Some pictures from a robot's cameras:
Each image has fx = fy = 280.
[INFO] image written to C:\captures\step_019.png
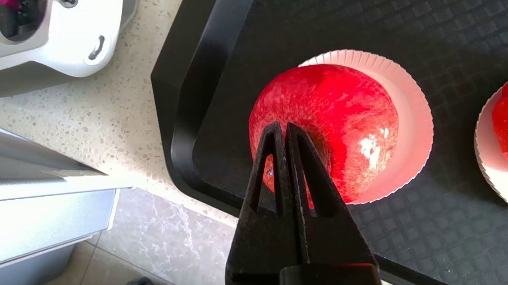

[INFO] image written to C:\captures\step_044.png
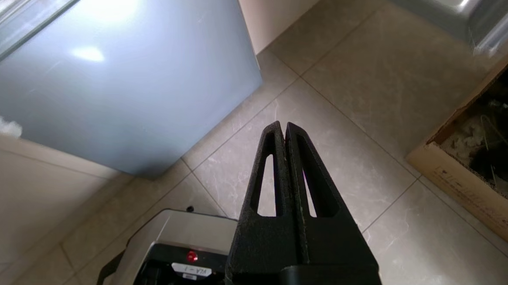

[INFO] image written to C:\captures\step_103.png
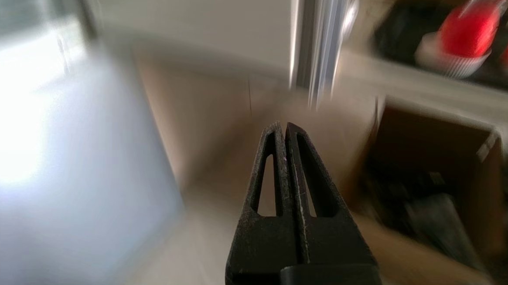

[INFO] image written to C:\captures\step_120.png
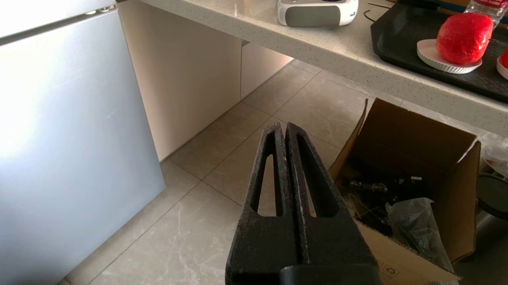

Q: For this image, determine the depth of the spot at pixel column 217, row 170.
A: From where the picture was taken, the spot at pixel column 217, row 170 is about 1399 millimeters away.
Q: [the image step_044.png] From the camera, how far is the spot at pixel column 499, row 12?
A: The distance between the lens and the spot at pixel column 499, row 12 is 224 millimeters.
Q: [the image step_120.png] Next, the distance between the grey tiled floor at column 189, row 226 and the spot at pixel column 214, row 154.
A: Taking depth into account, the grey tiled floor at column 189, row 226 and the spot at pixel column 214, row 154 are 410 millimeters apart.
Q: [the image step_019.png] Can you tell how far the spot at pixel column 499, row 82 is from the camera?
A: The spot at pixel column 499, row 82 appears at a camera distance of 205 millimeters.
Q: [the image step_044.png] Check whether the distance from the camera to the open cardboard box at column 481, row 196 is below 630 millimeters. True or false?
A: false
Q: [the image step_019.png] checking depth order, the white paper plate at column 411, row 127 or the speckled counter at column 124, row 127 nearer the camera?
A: Between the white paper plate at column 411, row 127 and the speckled counter at column 124, row 127, the one that comes first in depth is the white paper plate.
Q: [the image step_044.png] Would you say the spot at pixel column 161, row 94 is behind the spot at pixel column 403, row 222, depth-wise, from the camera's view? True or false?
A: false
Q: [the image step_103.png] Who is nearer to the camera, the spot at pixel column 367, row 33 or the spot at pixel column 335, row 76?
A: In the comparison between the spot at pixel column 367, row 33 and the spot at pixel column 335, row 76, the closer to the camera is the spot at pixel column 335, row 76.
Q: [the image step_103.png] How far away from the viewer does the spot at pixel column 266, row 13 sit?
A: The distance from the camera to the spot at pixel column 266, row 13 is 417 millimeters.
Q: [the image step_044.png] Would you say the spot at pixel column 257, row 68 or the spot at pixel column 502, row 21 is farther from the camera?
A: Of the spot at pixel column 257, row 68 and the spot at pixel column 502, row 21, the one farther from the camera is the spot at pixel column 257, row 68.
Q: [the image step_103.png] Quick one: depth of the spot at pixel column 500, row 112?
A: Seen from the camera, the spot at pixel column 500, row 112 lies at a depth of 403 millimeters.
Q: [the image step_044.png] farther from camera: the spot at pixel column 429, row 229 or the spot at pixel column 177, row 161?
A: From the camera's viewpoint, the farther of the spot at pixel column 429, row 229 and the spot at pixel column 177, row 161 is the spot at pixel column 177, row 161.
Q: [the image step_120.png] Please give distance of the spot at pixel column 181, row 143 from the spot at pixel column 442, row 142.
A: Between the spot at pixel column 181, row 143 and the spot at pixel column 442, row 142, the distance is 1171 millimeters.
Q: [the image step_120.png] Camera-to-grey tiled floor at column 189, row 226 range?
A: Seen from the camera, the grey tiled floor at column 189, row 226 lies at a depth of 1194 millimeters.
